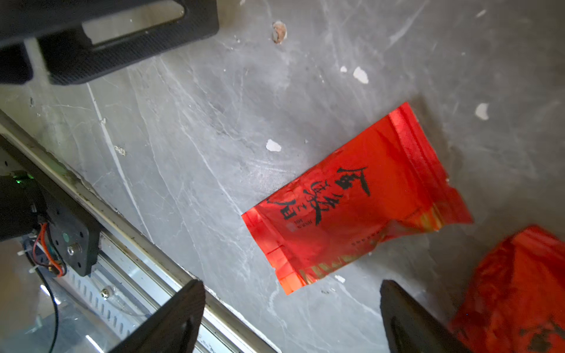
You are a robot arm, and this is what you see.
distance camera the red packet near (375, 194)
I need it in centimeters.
10.4 cm

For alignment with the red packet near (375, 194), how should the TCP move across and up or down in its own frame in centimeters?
4.5 cm right, 3.4 cm up

